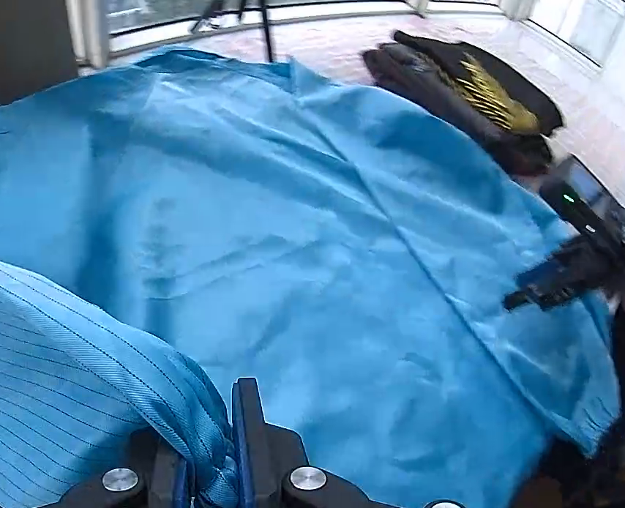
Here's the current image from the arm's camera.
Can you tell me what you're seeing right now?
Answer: A large blue garment or cloth is spread out in front of me, with my gripper holding some striped blue fabric, another gripper-like device at the right, and a dark pile of fabric with a yellow pattern near the windows.
Is the gap between the camera and the blue jacket located at x=260, y=244 smaller than 40 in?
Answer: Yes.
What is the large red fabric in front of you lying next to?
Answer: The large fabric is blue, not red; dark fabric lies beside it.
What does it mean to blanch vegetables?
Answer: Boil them briefly, then chill them in ice water
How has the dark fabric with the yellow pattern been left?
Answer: Folded in a pile
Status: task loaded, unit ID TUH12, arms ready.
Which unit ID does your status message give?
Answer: TUH12
